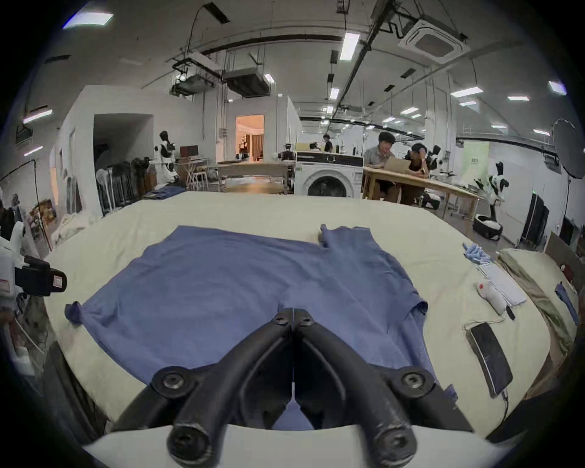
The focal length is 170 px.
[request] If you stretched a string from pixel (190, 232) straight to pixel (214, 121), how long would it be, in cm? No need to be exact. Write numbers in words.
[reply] Six hundred twenty-seven centimetres.
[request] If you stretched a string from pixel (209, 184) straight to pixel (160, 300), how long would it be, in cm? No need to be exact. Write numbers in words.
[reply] Four hundred ninety-one centimetres.
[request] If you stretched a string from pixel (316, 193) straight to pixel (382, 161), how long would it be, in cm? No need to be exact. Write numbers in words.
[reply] One hundred eighteen centimetres.
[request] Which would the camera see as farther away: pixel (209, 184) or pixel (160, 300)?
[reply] Pixel (209, 184).
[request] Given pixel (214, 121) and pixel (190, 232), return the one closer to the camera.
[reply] Pixel (190, 232).
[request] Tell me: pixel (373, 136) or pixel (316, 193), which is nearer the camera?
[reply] Pixel (316, 193).
